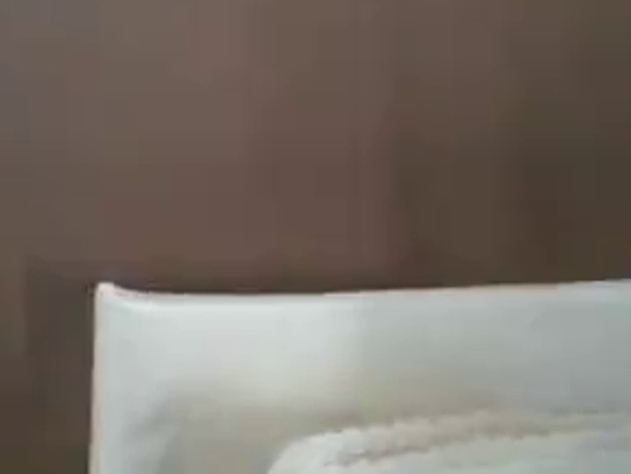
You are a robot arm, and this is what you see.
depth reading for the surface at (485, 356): 201 mm
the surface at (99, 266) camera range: 206 mm
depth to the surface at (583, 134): 227 mm
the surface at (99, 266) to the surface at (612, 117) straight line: 139 mm
